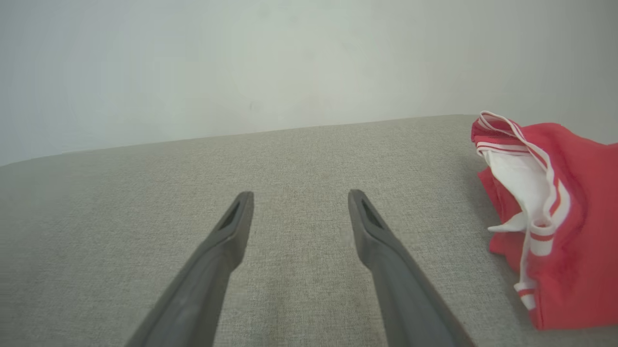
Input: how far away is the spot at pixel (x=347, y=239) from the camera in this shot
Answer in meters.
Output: approximately 0.195 m
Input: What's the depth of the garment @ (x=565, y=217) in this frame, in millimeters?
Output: approximately 136 mm
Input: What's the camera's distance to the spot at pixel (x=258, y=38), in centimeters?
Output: approximately 49.2 cm
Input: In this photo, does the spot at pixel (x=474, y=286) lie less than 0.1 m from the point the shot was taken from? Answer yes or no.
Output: no
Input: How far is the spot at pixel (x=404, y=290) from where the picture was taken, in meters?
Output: approximately 0.066 m
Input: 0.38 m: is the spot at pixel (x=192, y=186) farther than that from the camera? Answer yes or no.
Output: no
